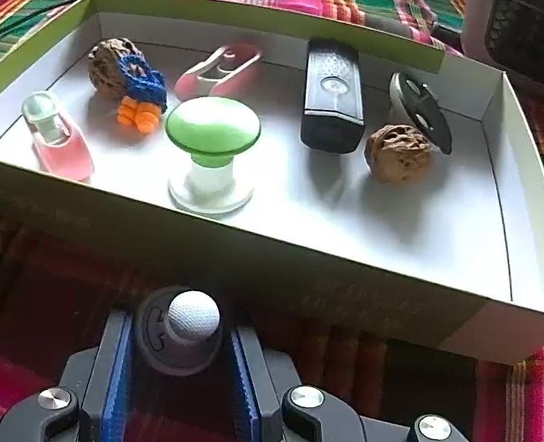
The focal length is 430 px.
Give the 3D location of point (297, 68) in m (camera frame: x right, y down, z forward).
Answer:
(0.017, -0.084, 0.225)

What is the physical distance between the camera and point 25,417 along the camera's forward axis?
65mm

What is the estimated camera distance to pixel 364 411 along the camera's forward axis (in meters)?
0.122

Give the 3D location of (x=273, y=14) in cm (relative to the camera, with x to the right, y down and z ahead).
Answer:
(0.5, -10.8, 20.6)

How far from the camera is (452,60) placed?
202 mm

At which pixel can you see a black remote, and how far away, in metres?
[331,93], 0.179 metres

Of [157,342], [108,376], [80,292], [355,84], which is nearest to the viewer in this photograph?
[108,376]

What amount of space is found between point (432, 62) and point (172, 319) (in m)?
0.188

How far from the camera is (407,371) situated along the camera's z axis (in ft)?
0.430

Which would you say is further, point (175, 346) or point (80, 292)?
point (80, 292)

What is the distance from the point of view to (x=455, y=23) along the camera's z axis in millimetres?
329

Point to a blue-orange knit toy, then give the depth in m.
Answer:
[141,89], 0.175 m

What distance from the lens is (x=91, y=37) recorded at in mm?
222

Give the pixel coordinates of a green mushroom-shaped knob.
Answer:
(212, 127)

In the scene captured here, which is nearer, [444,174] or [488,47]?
[444,174]

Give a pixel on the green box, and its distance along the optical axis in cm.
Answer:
(351, 300), 12.3 cm

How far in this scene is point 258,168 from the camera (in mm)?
177

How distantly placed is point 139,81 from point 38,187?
0.075 m

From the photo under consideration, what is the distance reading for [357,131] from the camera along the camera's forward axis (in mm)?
174

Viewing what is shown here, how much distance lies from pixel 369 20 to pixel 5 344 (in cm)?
29.7

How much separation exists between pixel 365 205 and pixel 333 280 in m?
0.062
